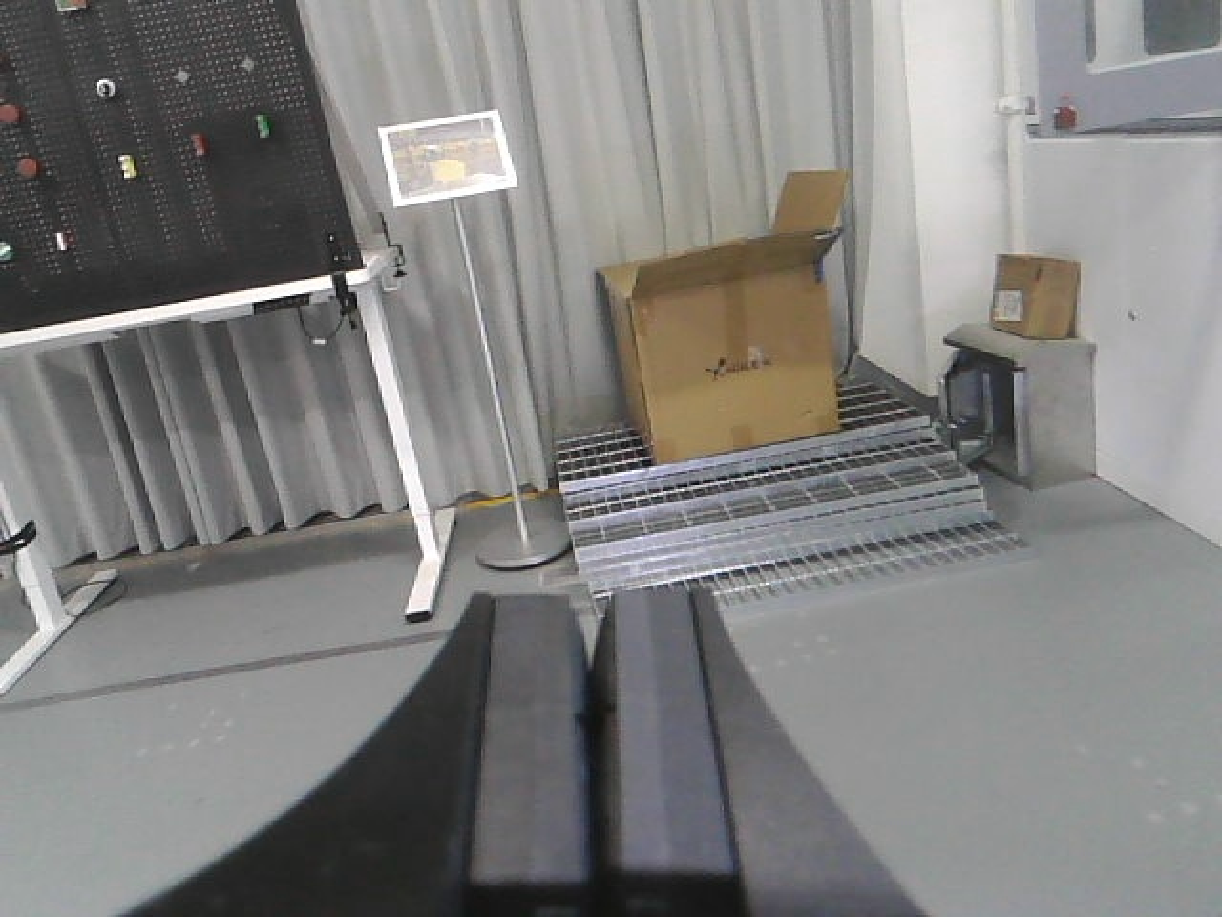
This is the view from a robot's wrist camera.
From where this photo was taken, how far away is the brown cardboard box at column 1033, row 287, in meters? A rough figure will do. About 2.37 meters.
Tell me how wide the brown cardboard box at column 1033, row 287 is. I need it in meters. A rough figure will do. About 0.22 meters.
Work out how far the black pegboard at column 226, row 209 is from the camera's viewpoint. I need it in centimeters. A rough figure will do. About 206 centimeters.
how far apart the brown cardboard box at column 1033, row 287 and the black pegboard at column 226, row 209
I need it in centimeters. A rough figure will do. About 193 centimeters.
